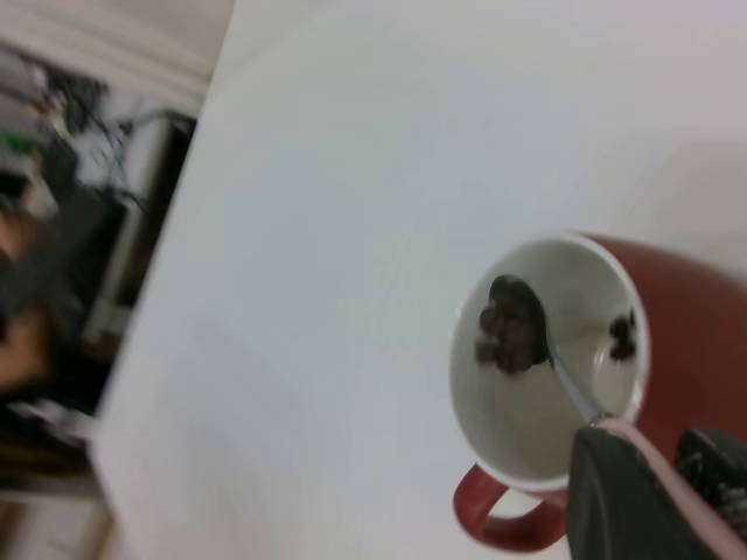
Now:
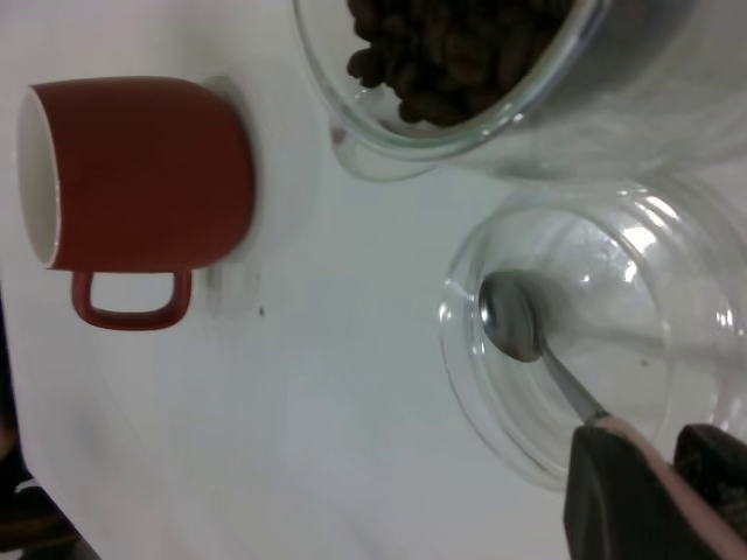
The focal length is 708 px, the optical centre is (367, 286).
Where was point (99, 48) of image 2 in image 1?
[479, 118]
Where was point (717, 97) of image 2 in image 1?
out of view
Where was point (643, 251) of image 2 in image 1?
out of view
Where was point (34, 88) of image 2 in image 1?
[602, 247]
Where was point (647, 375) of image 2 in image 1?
out of view
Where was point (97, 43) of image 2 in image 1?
[476, 111]
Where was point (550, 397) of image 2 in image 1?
out of view
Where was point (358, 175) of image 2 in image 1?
out of view
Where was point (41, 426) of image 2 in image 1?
[146, 432]
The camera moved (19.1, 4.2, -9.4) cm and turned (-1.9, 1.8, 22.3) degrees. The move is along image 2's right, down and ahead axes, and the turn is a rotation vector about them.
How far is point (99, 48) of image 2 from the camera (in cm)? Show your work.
Same point in image 1: (479, 118)
Lens distortion: small
Corrected for the turn = (479, 118) rotated by (1.9, -1.8, -22.3) degrees = (381, 68)
Shift in x = 381 - 99 = 282 px
Pixels from centre = 381 - 367 = 14 px
Depth = (focal length * move right - pixels from centre * move ahead) / shift = (708 * 19.1 - 14 * (-9.4)) / 282 = (13522.8 - (-131.6)) / 282 = 13654.4 / 282 = 48.4 cm
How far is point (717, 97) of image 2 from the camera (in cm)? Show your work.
Same point in image 1: out of view, so can't triangulate
Depth by eye ~ 16.4 cm
